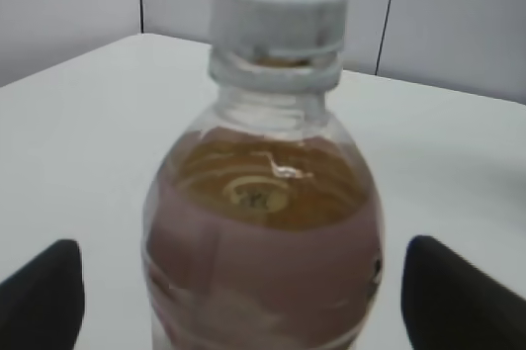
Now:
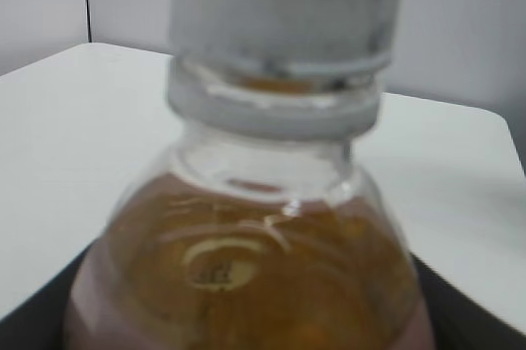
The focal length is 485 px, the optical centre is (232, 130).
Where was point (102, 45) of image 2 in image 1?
[154, 36]
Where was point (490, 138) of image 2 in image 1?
[517, 129]
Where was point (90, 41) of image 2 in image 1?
[142, 31]
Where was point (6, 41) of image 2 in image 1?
[71, 30]
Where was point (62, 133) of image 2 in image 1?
[121, 112]
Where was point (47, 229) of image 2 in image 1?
[112, 189]
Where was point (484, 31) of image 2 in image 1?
[517, 26]
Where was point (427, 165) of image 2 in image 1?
[451, 151]
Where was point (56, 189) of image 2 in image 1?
[118, 157]
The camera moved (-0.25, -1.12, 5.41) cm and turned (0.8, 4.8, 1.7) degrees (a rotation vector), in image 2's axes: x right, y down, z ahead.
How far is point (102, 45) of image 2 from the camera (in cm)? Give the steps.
Match in image 1: (154, 36)
Lens distortion: small
With the camera's turn undone = (154, 36) rotated by (-0.8, -4.8, -1.7) degrees = (109, 44)
Disparity in x = 109 - 102 = 7 px, too small to triangulate
Depth by eye ≈ 74.6 cm
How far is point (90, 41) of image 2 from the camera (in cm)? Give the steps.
Match in image 1: (142, 31)
Lens distortion: small
With the camera's turn undone = (142, 31) rotated by (-0.8, -4.8, -1.7) degrees = (97, 40)
Disparity in x = 97 - 90 = 7 px, too small to triangulate
Depth by eye ≈ 77.2 cm
